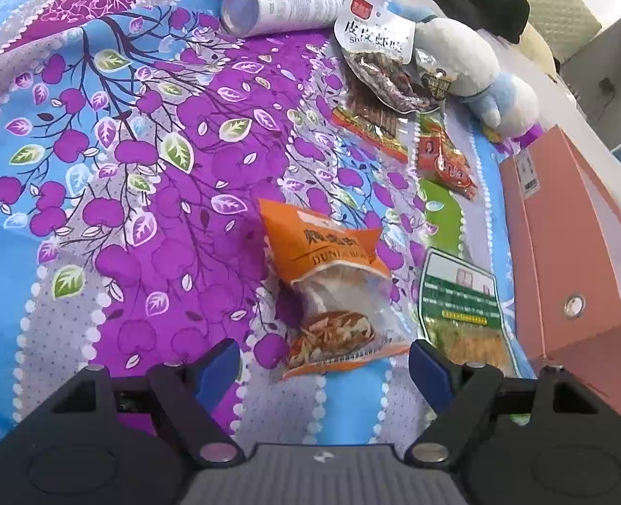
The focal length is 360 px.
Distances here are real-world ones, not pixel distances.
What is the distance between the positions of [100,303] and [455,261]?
0.904 feet

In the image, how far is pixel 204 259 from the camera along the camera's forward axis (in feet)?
0.63

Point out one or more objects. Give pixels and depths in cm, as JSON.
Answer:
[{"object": "purple floral bedspread", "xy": [134, 176], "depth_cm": 19.1}, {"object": "white cylindrical can", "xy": [283, 6], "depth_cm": 29.7}, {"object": "orange snack packet", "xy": [328, 277], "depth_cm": 18.0}, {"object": "pink open box", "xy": [585, 268], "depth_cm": 26.7}]

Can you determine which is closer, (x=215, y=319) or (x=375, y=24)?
(x=215, y=319)

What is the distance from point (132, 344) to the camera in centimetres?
15.4

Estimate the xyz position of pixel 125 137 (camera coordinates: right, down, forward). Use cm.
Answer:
(-11.7, -7.3, 19.7)

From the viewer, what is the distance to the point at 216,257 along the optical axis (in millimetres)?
197

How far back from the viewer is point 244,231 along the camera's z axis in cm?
21.0

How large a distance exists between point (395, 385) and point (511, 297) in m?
0.20

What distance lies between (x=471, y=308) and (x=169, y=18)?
13.86 inches

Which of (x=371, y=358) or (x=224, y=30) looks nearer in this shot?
(x=371, y=358)

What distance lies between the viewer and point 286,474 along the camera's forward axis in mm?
54

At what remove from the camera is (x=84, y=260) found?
15.5 cm

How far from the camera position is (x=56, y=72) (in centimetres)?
16.4

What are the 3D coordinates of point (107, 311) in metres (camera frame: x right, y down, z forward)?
(-0.099, 0.028, 0.154)

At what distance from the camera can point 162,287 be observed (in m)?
0.17

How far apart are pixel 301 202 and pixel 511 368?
22.5 cm

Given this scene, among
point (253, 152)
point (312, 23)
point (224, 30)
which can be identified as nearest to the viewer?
point (253, 152)
